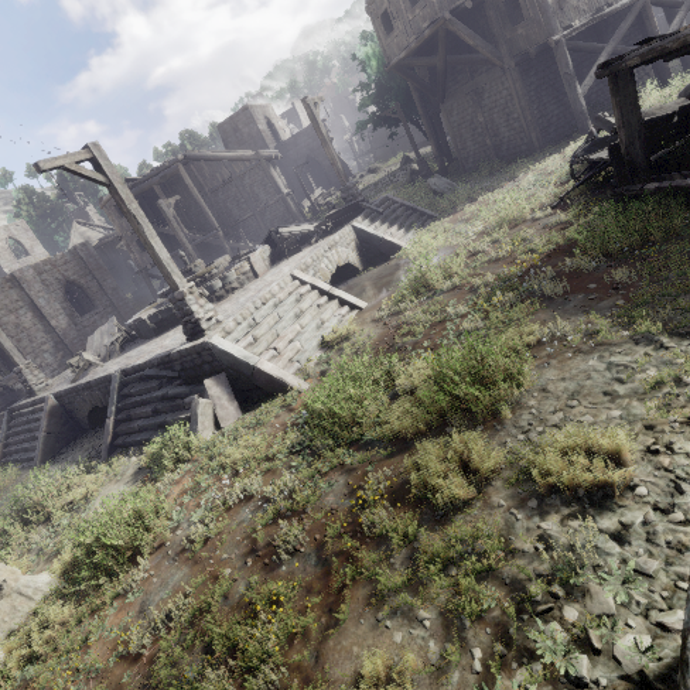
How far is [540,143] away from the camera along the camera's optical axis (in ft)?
65.4

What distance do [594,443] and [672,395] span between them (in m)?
0.92

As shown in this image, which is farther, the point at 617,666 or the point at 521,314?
the point at 521,314

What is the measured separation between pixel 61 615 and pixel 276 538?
3.22 m

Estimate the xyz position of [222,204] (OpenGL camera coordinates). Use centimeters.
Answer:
(-940, 1076, -3368)

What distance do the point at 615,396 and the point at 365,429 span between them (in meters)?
3.08

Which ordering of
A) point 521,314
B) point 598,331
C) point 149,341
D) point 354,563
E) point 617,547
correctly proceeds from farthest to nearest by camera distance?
point 149,341
point 521,314
point 598,331
point 354,563
point 617,547

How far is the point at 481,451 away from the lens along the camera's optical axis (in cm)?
500

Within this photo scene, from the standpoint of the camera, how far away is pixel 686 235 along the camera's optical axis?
7414 millimetres

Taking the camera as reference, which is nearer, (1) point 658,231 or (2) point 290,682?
(2) point 290,682

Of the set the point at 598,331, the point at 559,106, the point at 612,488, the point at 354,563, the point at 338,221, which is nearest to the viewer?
the point at 612,488

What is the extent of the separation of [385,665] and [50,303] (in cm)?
3545

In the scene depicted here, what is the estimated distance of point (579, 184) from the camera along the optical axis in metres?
11.3

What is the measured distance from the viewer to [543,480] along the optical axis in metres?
4.33

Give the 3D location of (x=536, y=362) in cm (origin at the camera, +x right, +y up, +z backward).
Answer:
(256, -23, -625)

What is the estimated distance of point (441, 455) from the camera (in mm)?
5293

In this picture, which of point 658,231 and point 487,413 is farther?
point 658,231

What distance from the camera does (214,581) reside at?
5.36 m

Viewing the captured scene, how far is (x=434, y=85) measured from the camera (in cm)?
2314

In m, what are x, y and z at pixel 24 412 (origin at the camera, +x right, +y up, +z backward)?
(-11.21, -2.33, -15.30)

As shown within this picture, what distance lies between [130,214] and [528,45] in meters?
17.1

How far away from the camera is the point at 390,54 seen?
2155 centimetres

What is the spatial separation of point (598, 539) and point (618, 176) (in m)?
8.39
